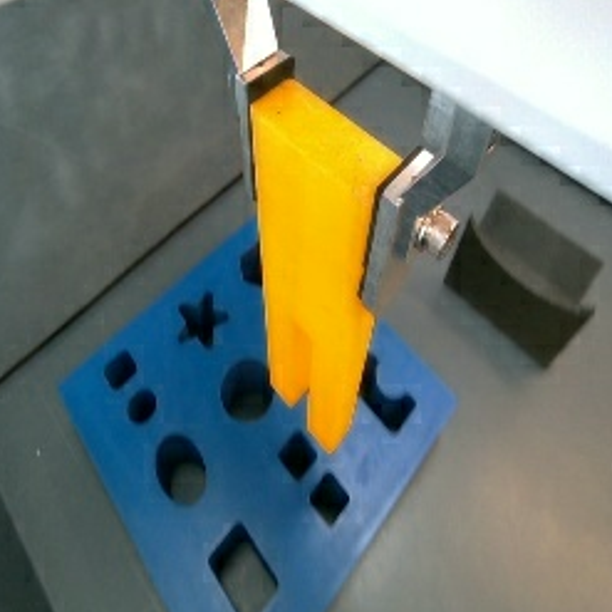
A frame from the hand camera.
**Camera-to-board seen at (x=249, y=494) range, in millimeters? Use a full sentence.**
From where the picture was taken, the board seen at (x=249, y=494) is about 273 millimeters away.

